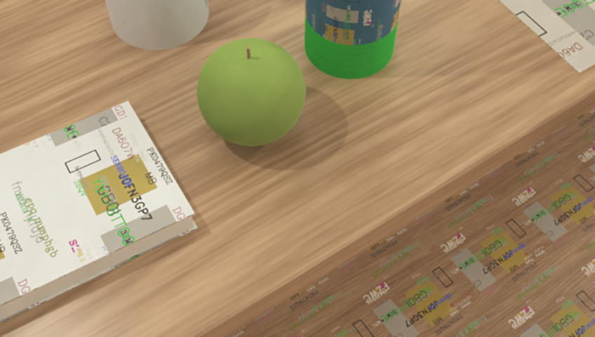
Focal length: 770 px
Depth-wise, point (579, 229) or point (226, 299): which comes first?
=> point (226, 299)
distance from camera to point (538, 117) in cm? Number only.
=> 61.5
In this picture, how far from the camera is point (151, 175) in cm? Number only.
=> 55.6
How long would a straight line from point (254, 121) to point (309, 99) be in cm? Number only.
=> 9.0
What distance separates point (254, 121) from the camera in cm? Number only.
=> 54.7
How distant is point (151, 175) from point (57, 132) in cm? Number only.
=> 8.4
How far off is point (57, 132) from whoever took this picture in cm? Number only.
=> 57.8
Distance of point (309, 99) from the lens in cm? Number only.
=> 62.5
